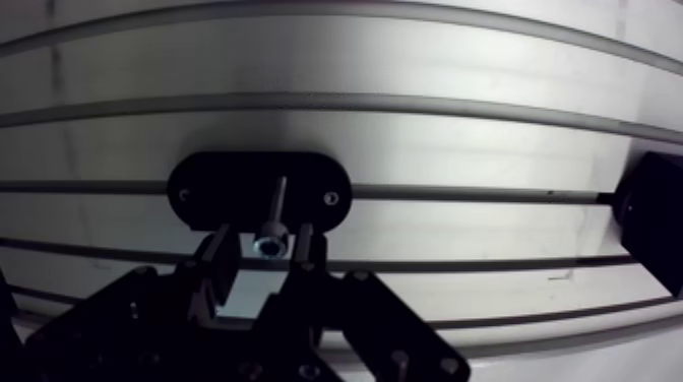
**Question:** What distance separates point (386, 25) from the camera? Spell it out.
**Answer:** Eighteen centimetres.

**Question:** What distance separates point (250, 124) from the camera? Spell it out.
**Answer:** Twenty centimetres.

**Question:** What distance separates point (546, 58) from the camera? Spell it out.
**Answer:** Eighteen centimetres.

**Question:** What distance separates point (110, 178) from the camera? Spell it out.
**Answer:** Twenty-one centimetres.

